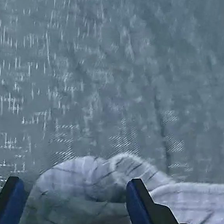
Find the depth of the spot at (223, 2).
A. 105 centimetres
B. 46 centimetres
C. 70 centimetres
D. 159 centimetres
B.

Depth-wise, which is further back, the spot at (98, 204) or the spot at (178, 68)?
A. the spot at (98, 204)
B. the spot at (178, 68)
B.

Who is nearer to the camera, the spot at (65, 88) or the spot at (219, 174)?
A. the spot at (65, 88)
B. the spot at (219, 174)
A.

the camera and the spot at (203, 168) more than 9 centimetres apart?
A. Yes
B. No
A.

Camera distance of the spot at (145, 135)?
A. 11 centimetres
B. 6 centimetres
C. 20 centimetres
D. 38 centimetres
C.

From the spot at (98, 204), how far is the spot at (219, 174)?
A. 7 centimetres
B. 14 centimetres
B.

